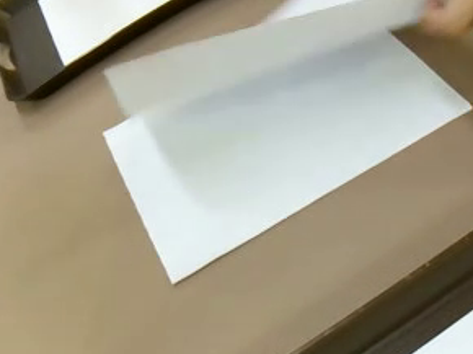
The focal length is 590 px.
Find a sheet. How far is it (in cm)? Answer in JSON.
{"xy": [221, 167], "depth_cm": 51.4}
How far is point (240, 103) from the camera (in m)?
0.547
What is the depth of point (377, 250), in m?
0.441
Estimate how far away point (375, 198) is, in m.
0.463
